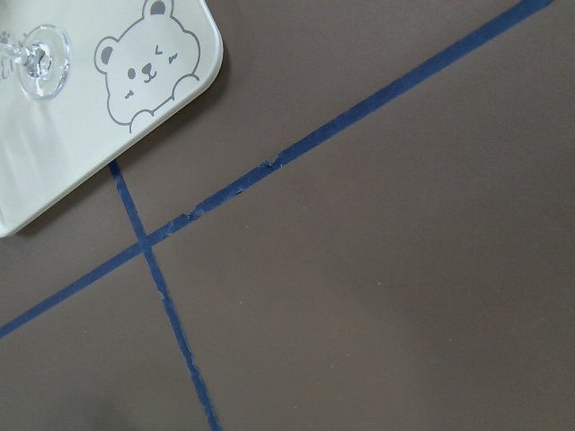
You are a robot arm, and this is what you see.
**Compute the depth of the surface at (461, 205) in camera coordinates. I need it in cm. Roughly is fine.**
The camera is 25 centimeters from the surface at (461, 205).

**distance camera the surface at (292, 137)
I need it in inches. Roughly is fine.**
Maybe 11 inches.

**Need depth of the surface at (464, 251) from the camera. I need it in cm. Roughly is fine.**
Its depth is about 25 centimeters.

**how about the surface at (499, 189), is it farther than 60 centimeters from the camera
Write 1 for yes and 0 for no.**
0

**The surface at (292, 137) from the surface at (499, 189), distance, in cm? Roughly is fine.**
The distance is about 13 centimeters.

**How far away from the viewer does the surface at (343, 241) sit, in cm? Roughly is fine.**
28 centimeters.

